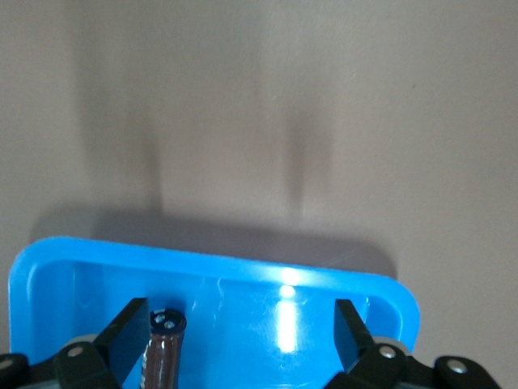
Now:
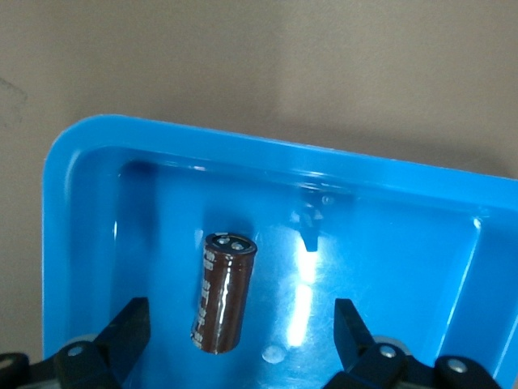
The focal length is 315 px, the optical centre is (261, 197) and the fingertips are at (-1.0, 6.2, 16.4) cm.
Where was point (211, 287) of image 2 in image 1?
[148, 359]
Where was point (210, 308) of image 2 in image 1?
[148, 376]
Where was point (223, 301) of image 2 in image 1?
[159, 369]
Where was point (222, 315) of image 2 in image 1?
[160, 381]
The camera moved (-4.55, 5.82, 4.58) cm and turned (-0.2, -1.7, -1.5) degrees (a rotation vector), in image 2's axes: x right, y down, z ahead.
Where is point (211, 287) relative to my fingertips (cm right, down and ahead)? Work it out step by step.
Same point in image 1: (148, 359)
Lens distortion: small
With the camera's turn undone = (148, 359) rotated by (0.2, 1.7, 1.5) degrees = (155, 353)
Parallax in y = 353 - 287 = 66 px
Pixels from centre = 353 - 197 = 156 px
Depth = (focal length * move down - pixels from centre * move ahead) / parallax = (315 * 5.82 - 156 * 4.58) / 66 = (1833.3 - 714.48) / 66 = 1118.82 / 66 = 17.0 cm
Right of the camera = (x - centre x) * depth / focal length = (211 - 261) * 17.0 / 315 = -2.7 cm
Down from the camera = (y - centre y) * depth / focal length = (287 - 197) * 17.0 / 315 = 4.9 cm
From the fingertips = (right, down, depth) - fingertips = (-2.7, 4.9, 17.0) - (-1.0, 6.2, 16.4) = (-1.7, -1.3, 0.6) cm
Between the fingers? maybe
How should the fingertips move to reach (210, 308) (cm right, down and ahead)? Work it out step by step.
Same point in image 1: (148, 376)
Lens distortion: small
With the camera's turn undone = (148, 376) rotated by (0.2, 1.7, 1.5) degrees = (154, 370)
Parallax in y = 370 - 308 = 62 px
Pixels from centre = 370 - 197 = 173 px
Depth = (focal length * move down - pixels from centre * move ahead) / parallax = (315 * 5.82 - 173 * 4.58) / 62 = (1833.3 - 792.34) / 62 = 1040.96 / 62 = 16.8 cm
Right of the camera = (x - centre x) * depth / focal length = (210 - 261) * 16.8 / 315 = -2.7 cm
Down from the camera = (y - centre y) * depth / focal length = (308 - 197) * 16.8 / 315 = 5.9 cm
From the fingertips = (right, down, depth) - fingertips = (-2.7, 5.9, 16.8) - (-1.0, 6.2, 16.4) = (-1.7, -0.3, 0.4) cm
Between the fingers? yes
